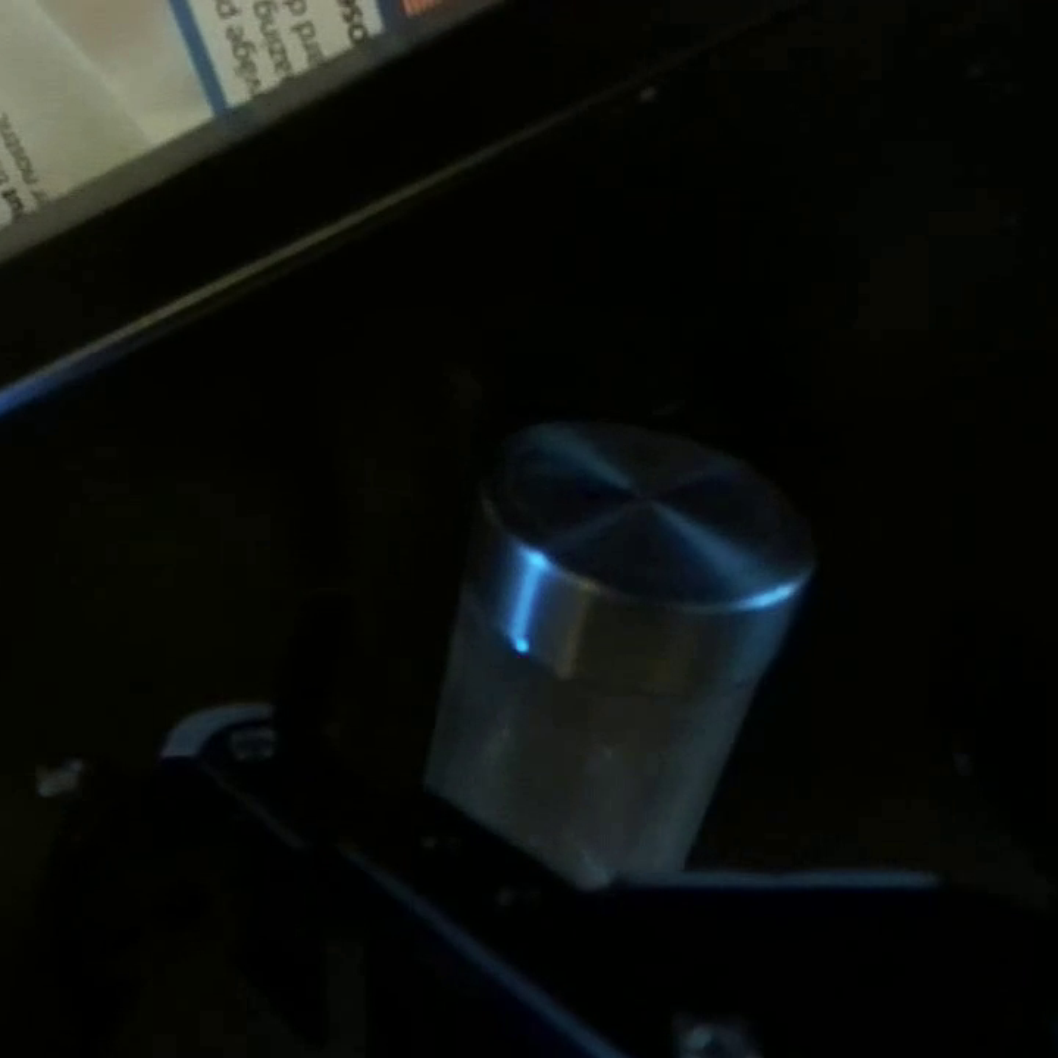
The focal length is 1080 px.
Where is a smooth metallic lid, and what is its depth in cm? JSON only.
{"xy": [641, 570], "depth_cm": 12.8}
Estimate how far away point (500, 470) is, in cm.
14.1
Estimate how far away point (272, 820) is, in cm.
10.3
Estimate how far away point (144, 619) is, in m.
0.169
